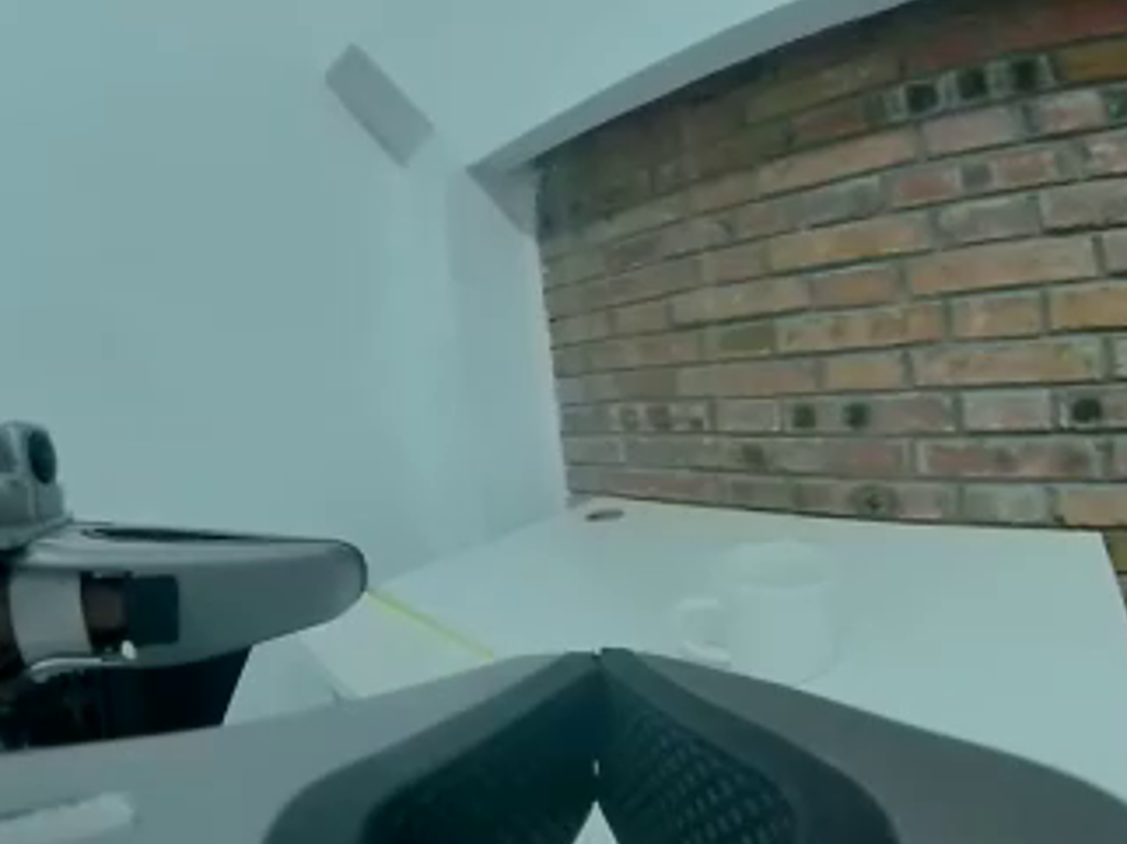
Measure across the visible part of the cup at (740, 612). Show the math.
Real span: about 12.3 cm
Endpoints: (673, 612), (831, 612)
Span in pixels = 831 - 673 = 158 px
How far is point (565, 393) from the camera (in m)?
1.058
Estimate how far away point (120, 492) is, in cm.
63.7
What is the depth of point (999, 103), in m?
0.514
